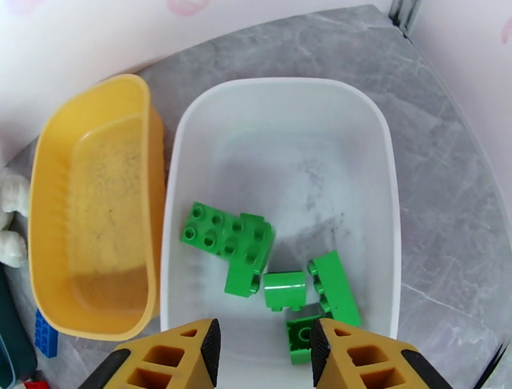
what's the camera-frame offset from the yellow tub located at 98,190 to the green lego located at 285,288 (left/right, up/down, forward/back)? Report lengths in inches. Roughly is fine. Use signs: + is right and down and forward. 8, 3, -3
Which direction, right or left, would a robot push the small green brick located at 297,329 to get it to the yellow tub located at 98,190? left
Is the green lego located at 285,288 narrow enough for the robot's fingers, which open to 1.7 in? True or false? True
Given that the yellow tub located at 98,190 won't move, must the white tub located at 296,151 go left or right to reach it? left
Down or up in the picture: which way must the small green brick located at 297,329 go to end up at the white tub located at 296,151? up
